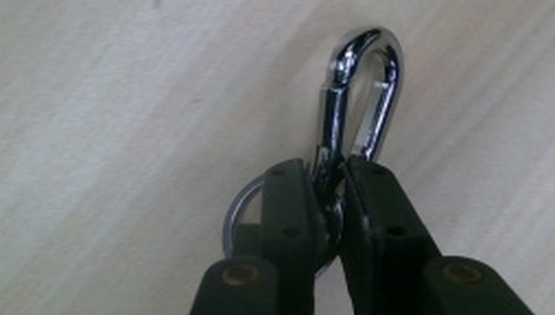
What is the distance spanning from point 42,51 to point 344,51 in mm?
71

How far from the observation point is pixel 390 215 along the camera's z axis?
0.260 feet

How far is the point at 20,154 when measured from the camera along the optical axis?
0.11m

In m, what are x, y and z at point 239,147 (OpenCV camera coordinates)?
(-0.009, -0.002, 0.117)

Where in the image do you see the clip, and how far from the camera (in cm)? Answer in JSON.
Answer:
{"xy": [365, 92], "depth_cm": 11.8}

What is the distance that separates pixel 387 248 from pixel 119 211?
0.07 m

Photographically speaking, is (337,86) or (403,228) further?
(337,86)

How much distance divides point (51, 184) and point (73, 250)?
1.7 centimetres

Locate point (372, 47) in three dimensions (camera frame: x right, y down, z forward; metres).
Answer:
(0.023, -0.027, 0.115)

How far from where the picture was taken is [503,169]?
0.405ft

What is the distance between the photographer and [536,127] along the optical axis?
0.12 meters

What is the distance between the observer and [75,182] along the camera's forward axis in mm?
115

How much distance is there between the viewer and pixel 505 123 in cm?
12.2

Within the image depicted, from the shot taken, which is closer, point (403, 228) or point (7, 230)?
point (403, 228)

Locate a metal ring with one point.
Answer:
(239, 208)

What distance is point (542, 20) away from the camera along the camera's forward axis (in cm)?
12.0

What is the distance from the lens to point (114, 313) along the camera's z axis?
0.12 metres
